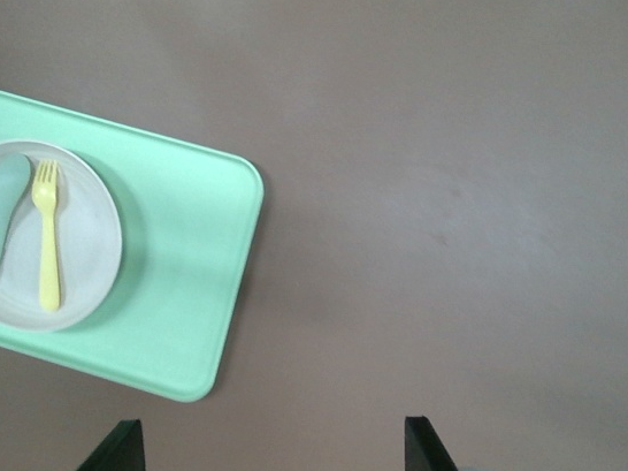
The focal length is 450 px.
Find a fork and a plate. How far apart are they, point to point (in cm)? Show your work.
Fork: pixel (46, 174), depth ≈ 45.4 cm
Plate: pixel (87, 221), depth ≈ 46.8 cm
Gap across the image ≈ 6.0 cm
Depth gap = 46.8 - 45.4 = 1.4 cm
Total distance = sqrt(gap across the image^2 + depth gap^2) = sqrt(6.0^2 + 1.4^2) = 6.2 cm
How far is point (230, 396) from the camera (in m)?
0.48
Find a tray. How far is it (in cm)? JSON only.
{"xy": [188, 198], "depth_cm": 45.8}
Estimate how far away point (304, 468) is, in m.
0.48
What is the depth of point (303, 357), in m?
0.47
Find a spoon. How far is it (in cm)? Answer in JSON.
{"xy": [10, 180], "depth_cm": 44.5}
